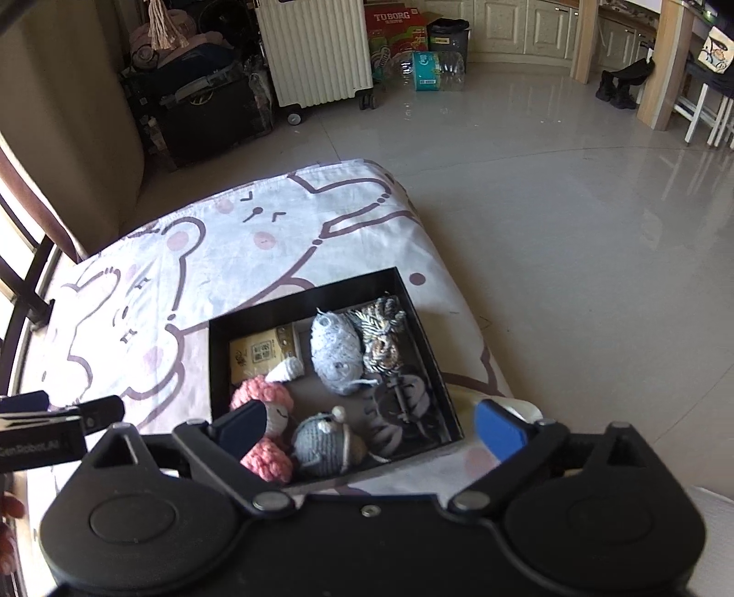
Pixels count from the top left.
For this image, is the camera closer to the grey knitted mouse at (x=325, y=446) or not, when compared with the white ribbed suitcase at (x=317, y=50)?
yes

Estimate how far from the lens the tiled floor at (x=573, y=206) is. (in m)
0.711 m

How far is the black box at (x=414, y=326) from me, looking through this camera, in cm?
31.4 cm

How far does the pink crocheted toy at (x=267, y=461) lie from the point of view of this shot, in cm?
23.6 cm

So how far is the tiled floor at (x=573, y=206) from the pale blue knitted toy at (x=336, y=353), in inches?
28.7 in

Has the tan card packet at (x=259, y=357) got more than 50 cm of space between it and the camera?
no

